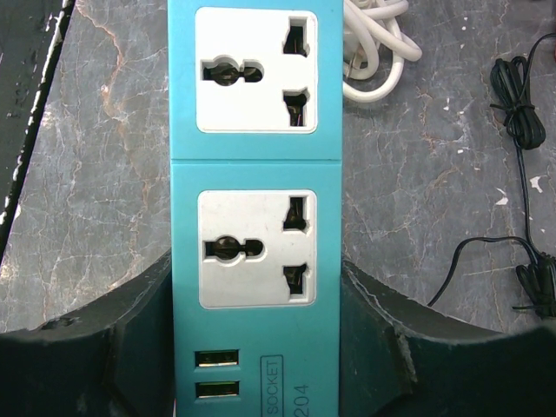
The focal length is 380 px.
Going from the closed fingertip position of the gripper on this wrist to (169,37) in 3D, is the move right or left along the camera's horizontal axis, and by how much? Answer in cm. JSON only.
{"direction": "left", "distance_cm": 2.0}

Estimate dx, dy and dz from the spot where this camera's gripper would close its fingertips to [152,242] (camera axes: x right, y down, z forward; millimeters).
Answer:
(-78, 6, 105)

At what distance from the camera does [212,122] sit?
102 mm

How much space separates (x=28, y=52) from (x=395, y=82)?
0.27 m

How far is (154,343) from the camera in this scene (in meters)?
0.09

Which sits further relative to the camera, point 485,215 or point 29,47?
point 29,47

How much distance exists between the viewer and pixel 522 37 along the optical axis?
0.877ft

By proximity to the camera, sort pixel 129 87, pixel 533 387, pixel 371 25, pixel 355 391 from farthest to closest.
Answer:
1. pixel 129 87
2. pixel 371 25
3. pixel 355 391
4. pixel 533 387

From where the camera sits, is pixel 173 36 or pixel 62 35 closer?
pixel 173 36

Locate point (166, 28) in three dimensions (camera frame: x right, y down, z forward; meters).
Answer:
(-0.084, -0.135, 0.276)

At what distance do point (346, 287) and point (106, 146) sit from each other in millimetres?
226

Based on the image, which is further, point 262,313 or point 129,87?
point 129,87

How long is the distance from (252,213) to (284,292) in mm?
25

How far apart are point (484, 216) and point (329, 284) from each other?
186mm

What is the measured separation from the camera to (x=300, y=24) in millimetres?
106

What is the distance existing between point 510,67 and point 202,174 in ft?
0.79

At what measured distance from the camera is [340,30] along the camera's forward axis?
0.347 ft

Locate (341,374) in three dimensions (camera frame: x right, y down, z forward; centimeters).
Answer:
(1.8, 4.8, 10.8)

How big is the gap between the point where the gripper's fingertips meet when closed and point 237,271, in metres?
0.04

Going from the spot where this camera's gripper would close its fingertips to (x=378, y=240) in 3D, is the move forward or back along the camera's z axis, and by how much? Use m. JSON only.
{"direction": "forward", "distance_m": 0.102}

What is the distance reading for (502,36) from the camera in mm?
268

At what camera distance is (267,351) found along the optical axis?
0.354ft

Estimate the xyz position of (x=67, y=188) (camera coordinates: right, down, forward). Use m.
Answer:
(-0.151, -0.014, 0.261)

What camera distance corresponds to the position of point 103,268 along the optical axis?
0.25m

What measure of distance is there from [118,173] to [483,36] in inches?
10.80

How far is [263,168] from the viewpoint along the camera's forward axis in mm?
105

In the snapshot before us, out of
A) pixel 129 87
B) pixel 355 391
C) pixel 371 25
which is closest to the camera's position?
pixel 355 391
